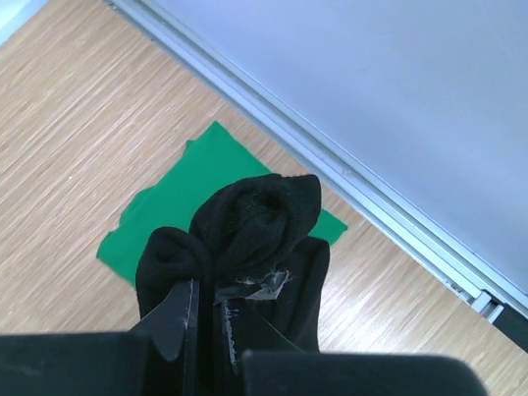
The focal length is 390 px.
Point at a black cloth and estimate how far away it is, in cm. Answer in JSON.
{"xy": [247, 233], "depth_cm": 12.4}
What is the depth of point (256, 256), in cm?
12.6
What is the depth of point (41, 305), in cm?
40.5
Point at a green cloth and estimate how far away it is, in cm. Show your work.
Pixel: (215, 161)
Endpoints: (103, 261), (241, 146)
Span in pixels = √((241 - 103)² + (261 - 146)²) = 180 px
True span ≈ 17.8 cm
Depth = focal length × true span / span in pixels = 390 × 17.8 / 180 = 38.6 cm
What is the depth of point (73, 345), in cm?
3.4
